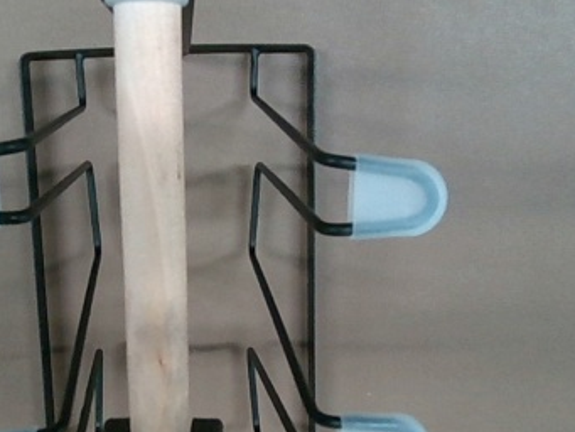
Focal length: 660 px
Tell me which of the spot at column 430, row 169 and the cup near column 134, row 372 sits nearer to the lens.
I can't spot any cup.
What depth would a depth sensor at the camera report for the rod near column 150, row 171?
Estimated at 12.8 cm.
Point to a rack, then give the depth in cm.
column 56, row 287, 30.6 cm
